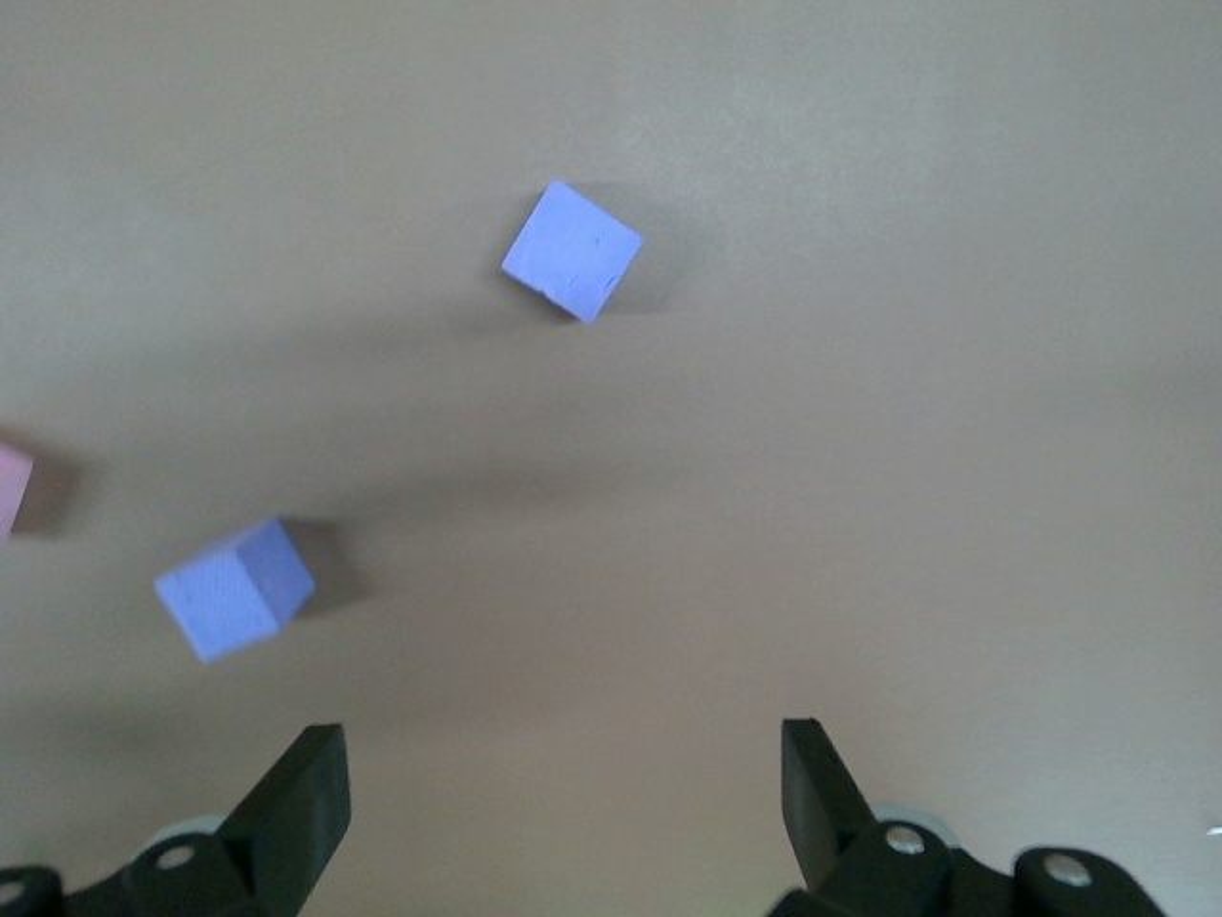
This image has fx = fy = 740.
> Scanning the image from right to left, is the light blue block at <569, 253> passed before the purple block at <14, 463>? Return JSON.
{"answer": "yes"}
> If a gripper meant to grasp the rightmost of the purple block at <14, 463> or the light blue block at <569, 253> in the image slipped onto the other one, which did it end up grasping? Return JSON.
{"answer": "the purple block"}
